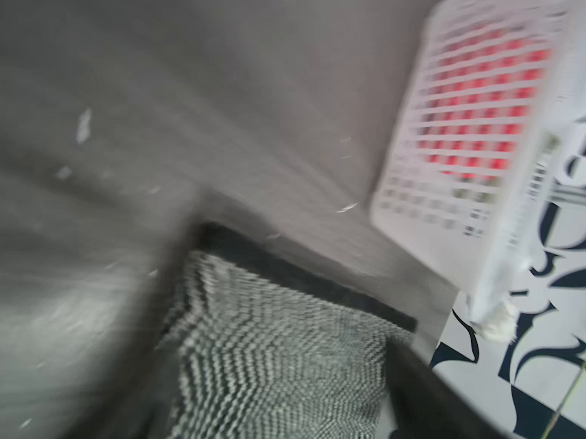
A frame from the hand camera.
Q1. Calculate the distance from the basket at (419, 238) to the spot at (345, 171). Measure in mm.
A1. about 75 millimetres

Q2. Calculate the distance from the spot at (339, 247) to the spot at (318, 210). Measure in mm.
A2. about 51 millimetres

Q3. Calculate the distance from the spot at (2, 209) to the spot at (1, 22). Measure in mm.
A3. about 53 millimetres

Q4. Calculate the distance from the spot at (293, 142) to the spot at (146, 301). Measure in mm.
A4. about 116 millimetres

